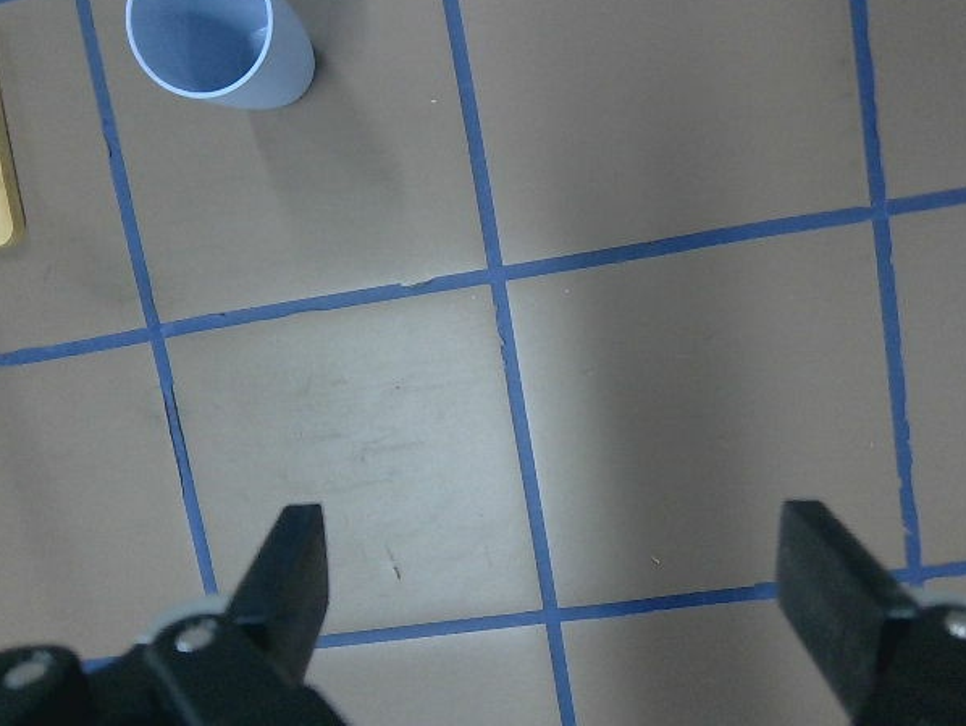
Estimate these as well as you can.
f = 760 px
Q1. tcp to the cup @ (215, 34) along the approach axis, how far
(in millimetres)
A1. 340 millimeters

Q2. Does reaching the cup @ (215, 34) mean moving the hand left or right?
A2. left

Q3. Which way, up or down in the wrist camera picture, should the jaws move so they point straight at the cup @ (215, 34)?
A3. up

